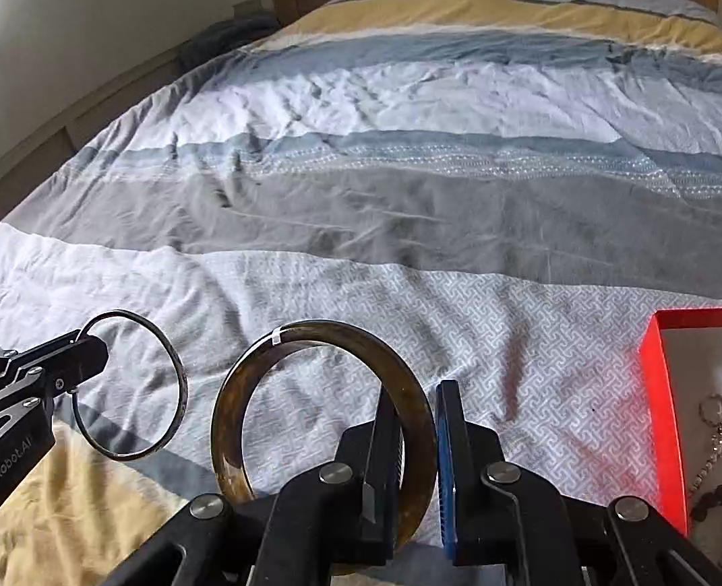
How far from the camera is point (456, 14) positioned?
3.202ft

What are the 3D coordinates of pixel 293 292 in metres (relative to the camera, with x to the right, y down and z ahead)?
(-0.051, 0.000, 0.310)

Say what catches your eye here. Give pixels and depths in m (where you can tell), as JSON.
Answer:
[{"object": "red tray", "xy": [656, 407], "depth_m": 0.168}, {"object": "brown bangle", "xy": [248, 386]}]

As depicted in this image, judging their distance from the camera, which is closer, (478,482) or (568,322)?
(478,482)

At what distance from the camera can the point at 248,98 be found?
75.1cm

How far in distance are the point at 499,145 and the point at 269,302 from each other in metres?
0.300

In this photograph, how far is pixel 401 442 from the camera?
96mm

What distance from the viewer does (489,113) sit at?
19.53 inches

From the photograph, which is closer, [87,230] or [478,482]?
[478,482]

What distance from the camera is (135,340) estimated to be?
0.307 metres

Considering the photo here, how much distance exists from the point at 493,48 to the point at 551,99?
1.097 ft

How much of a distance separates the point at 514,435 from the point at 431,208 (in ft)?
0.708

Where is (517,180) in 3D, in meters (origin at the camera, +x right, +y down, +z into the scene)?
(0.145, -0.106, 0.361)

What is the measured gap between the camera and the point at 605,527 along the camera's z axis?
5.8 cm

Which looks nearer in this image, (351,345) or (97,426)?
(351,345)

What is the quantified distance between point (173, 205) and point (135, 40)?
5.005 feet

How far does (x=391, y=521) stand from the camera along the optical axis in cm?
7.1

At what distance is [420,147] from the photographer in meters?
0.445
